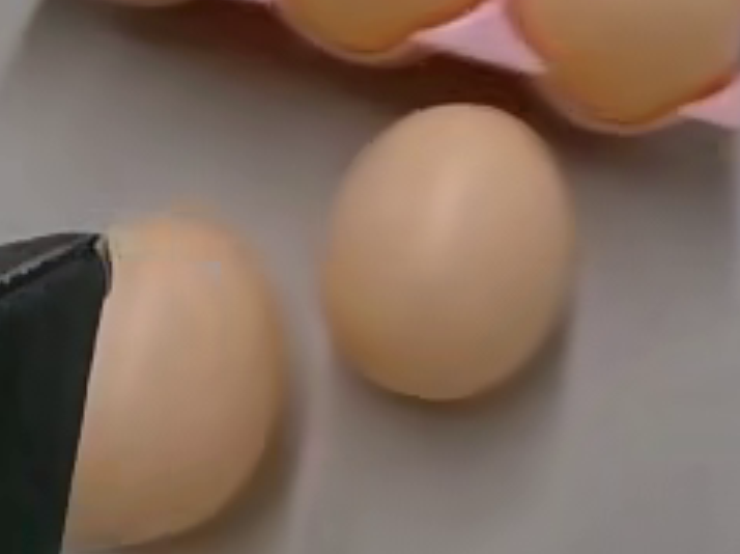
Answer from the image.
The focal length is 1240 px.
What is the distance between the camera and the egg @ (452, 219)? The egg @ (452, 219) sits about 17.9 cm away.
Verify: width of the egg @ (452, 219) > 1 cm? Yes.
